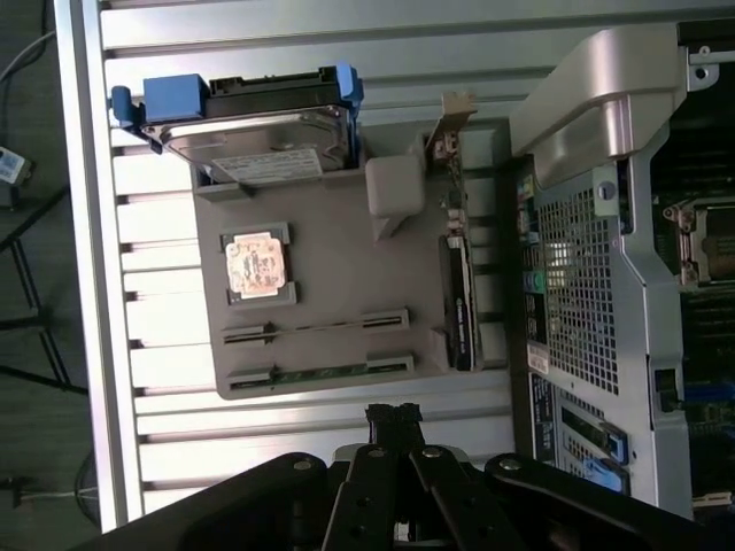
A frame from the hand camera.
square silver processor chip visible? yes
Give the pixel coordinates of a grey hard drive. (x=258, y=132)
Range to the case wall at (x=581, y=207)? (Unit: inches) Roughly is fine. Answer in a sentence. By my estimate, the case wall at (x=581, y=207) is 10 inches from the camera.
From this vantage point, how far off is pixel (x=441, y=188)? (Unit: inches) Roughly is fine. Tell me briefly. Pixel (x=441, y=188) has a depth from the camera of 14 inches.
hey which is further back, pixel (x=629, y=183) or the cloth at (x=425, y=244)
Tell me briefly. No cloth in view, so I can't say.
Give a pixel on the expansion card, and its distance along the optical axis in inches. (x=457, y=304), 12 inches
